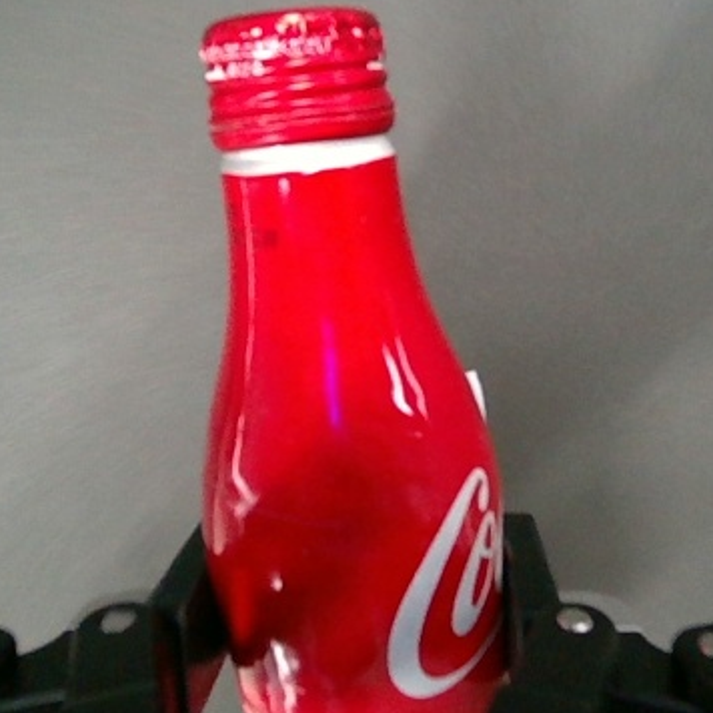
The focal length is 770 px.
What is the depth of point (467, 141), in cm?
19.7
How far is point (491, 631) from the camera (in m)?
0.121
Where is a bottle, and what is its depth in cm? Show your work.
Pixel: (351, 489)
Opposite edges: (217, 388), (469, 385)
Size in pixels = sqrt((469 - 217)**2 + (388 - 385)**2) = 252 px
Actual size ~ 3.7 cm
Distance = focal length * actual size / size in pixels = 770 * 3.7 / 252 = 11.3 cm
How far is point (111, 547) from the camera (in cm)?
21.8
